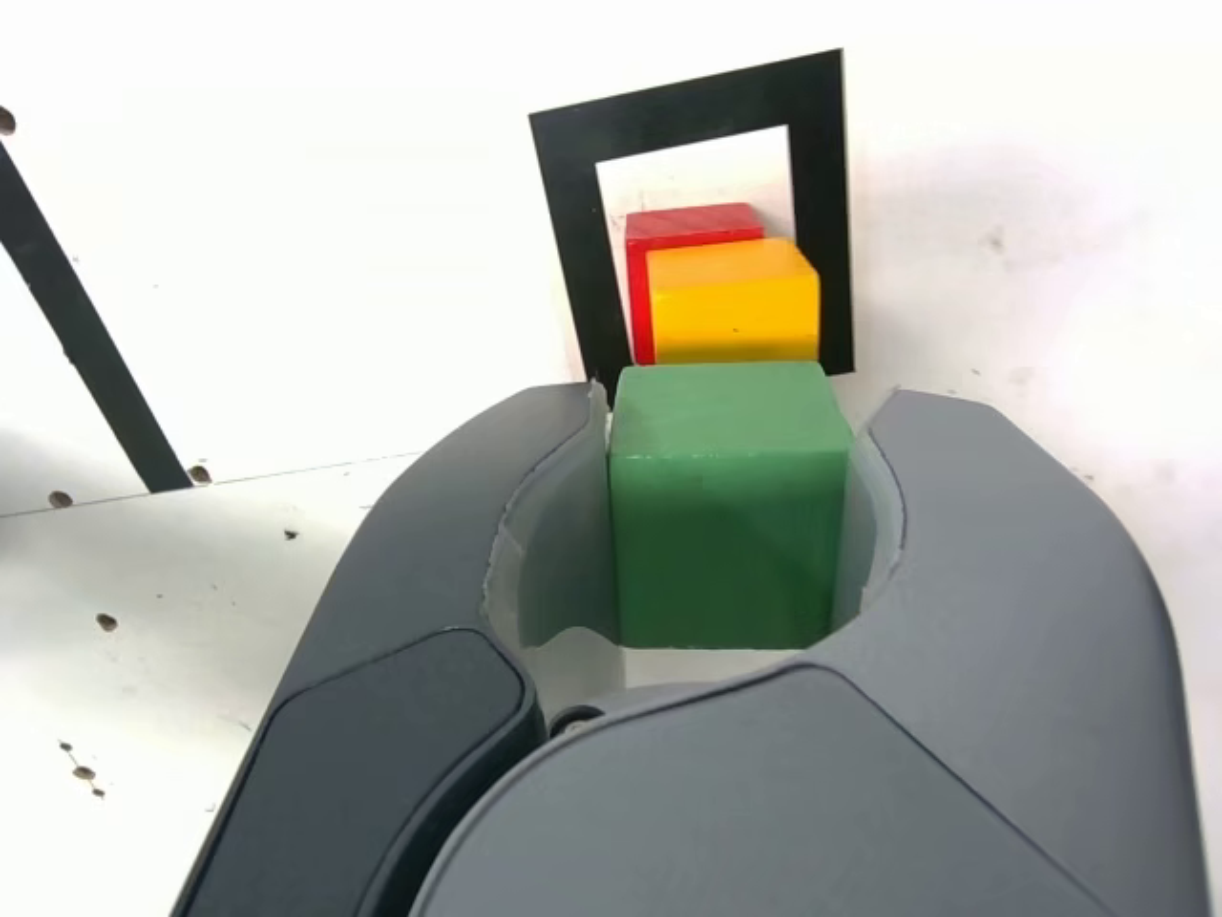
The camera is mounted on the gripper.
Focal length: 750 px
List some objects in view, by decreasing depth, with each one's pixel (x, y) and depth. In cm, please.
- red cube: [688, 226]; 22.3 cm
- yellow cube: [743, 300]; 17.3 cm

